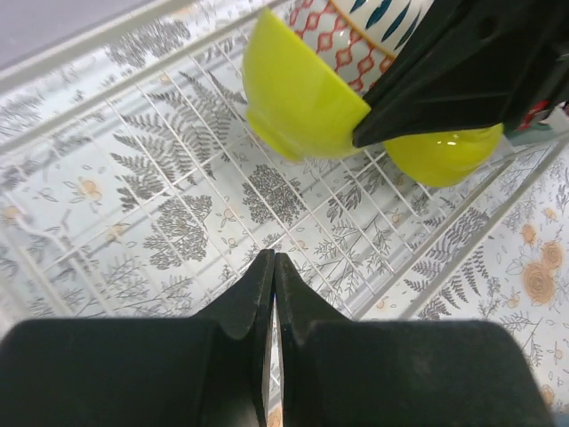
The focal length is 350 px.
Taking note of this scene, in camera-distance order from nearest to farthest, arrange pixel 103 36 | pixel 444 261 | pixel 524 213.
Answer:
pixel 103 36
pixel 444 261
pixel 524 213

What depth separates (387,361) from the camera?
1.24 inches

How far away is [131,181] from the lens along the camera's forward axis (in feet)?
0.993

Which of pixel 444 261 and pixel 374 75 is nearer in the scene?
pixel 374 75

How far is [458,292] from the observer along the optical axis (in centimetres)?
36.0

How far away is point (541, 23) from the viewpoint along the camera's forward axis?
142 millimetres

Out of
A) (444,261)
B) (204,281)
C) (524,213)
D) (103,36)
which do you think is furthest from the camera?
(524,213)

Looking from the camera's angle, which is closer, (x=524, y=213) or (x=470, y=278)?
(x=470, y=278)

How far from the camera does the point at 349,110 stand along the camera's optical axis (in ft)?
0.612

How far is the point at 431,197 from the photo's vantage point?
37.6 centimetres

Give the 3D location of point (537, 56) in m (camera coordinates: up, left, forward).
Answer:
(0.071, -0.116, 0.154)

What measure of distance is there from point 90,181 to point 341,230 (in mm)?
231

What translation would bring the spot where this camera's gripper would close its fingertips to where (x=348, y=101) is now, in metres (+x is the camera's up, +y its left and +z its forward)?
(0.078, -0.039, 0.034)

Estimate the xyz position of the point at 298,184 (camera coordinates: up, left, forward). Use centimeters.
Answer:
(3.1, -2.0, 34.1)

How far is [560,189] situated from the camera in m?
0.426

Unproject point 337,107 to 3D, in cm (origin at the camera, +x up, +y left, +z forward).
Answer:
(5.8, -3.2, 18.5)

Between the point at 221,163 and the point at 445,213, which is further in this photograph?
the point at 445,213

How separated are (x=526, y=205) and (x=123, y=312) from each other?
0.448 meters

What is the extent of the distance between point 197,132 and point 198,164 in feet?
0.104

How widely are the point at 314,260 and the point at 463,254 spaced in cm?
17.0

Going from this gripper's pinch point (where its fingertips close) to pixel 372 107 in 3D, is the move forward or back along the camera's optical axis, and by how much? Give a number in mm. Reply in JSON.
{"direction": "forward", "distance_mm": 39}

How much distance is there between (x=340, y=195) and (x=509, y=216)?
0.211m

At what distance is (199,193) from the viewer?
315 millimetres

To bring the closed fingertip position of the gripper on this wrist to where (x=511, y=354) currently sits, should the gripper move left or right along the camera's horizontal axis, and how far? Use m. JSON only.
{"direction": "right", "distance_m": 0.023}

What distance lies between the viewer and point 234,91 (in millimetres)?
344

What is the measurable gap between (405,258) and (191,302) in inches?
8.40

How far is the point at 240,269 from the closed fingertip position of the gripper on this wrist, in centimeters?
16.6
